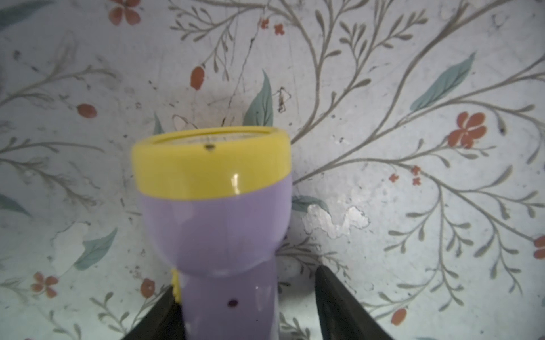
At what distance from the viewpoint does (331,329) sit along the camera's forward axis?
8.6cm

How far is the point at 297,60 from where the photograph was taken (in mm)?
80

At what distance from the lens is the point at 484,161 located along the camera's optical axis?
0.086m

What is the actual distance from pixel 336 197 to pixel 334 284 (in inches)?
1.42

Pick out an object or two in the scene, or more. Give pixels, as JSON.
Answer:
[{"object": "flashlight", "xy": [215, 212]}]

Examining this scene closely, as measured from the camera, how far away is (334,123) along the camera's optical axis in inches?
3.33

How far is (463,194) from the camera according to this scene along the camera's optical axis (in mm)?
90

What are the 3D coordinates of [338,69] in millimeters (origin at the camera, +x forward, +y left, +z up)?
(80, -33, 39)

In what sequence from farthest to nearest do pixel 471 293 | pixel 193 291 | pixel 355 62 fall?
pixel 471 293
pixel 355 62
pixel 193 291

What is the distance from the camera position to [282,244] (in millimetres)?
95

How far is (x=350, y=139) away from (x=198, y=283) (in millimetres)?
80

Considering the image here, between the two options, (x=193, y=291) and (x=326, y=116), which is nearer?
(x=193, y=291)

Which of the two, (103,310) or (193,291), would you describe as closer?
(193,291)

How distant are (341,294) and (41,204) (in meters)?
0.146

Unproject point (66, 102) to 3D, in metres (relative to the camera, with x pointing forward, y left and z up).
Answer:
(0.084, 0.085, 0.027)

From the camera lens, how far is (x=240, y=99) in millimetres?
83

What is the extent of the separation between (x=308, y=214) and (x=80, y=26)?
12.3 cm

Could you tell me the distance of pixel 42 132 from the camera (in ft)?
0.284
